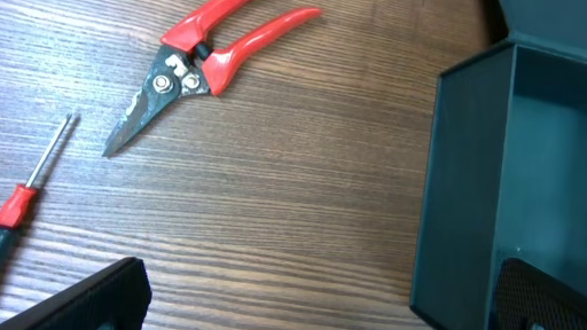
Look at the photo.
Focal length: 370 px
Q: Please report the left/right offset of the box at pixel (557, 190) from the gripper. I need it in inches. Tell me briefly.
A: About 8in right.
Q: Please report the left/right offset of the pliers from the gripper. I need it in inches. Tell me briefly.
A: About 3in left.
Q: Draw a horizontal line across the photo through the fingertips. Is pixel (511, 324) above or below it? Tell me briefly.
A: In the photo, pixel (511, 324) is below the fingertips.
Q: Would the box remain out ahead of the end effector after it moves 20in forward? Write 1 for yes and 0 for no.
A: 0
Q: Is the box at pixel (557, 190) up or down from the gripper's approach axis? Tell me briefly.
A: Go down.
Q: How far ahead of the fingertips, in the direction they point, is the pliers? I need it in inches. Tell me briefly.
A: About 7in, forward only.
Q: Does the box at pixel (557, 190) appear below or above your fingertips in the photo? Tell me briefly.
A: The box at pixel (557, 190) appears above the fingertips in the photo.
